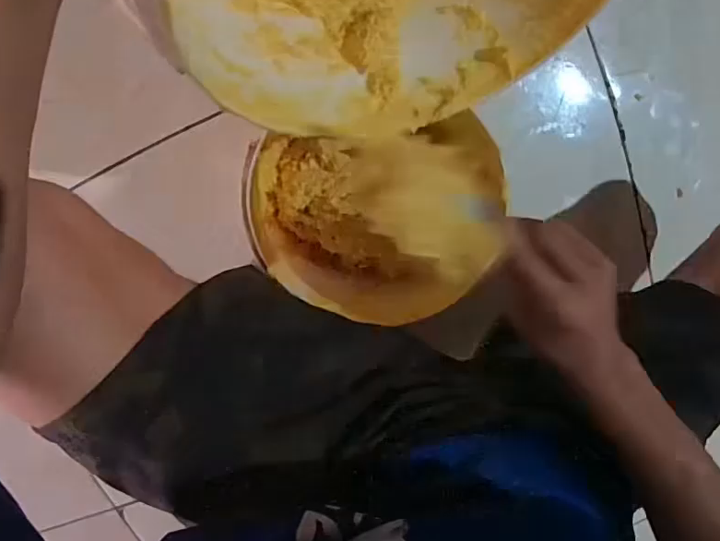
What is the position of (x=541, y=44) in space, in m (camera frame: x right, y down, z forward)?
(0.138, -0.170, 0.384)

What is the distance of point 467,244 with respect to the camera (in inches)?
12.34

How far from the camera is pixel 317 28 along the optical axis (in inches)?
16.74

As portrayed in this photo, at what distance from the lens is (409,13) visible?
17.04 inches

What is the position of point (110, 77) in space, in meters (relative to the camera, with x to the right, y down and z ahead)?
(-0.277, -0.232, 0.583)

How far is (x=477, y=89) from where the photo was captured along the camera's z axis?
1.334 ft

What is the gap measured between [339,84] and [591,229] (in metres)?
0.428

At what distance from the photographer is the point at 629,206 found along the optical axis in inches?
26.77

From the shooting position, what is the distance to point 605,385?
36.0cm

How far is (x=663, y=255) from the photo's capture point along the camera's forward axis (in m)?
0.704

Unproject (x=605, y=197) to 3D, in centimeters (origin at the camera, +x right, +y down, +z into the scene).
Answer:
(31.6, -10.1, 67.6)

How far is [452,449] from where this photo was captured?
0.378 metres

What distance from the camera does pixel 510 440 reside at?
0.389 metres
